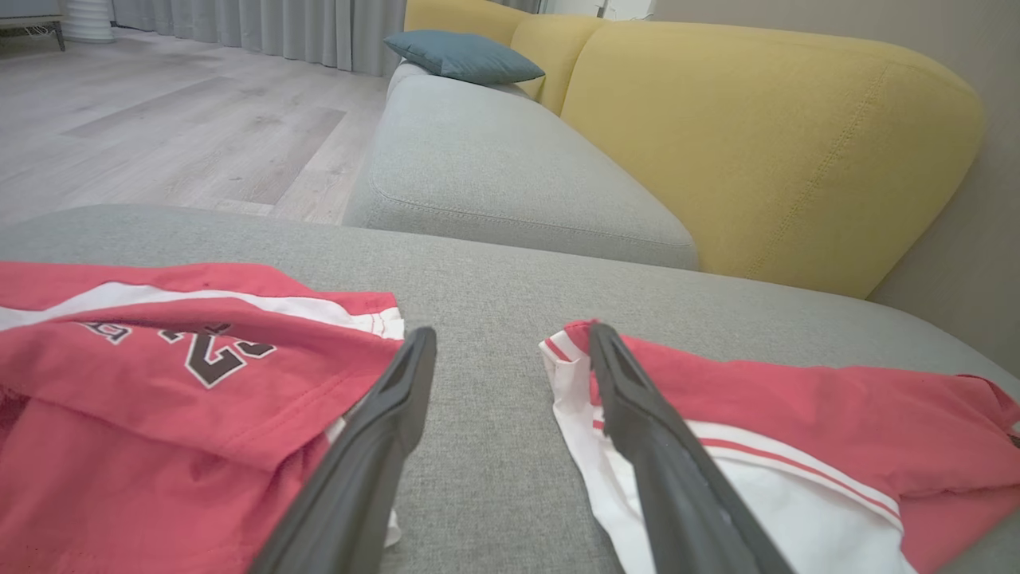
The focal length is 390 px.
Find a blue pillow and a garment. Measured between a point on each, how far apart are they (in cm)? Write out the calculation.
Blue pillow: at (462, 57), depth ≈ 138.8 cm
Garment: at (186, 369), depth ≈ 13.9 cm
Difference in the image plane ≈ 91.8 cm
Depth difference = 138.8 - 13.9 = 124.9 cm
Total distance = √(difference in the image plane² + depth difference²) = √(91.8² + 124.9²) = 155.0 cm
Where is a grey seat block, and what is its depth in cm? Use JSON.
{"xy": [483, 172], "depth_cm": 57.6}
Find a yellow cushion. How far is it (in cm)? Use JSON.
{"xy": [798, 136], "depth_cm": 54.2}
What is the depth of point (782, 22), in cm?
93.0
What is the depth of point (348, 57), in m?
2.957
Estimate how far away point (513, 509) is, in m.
0.160
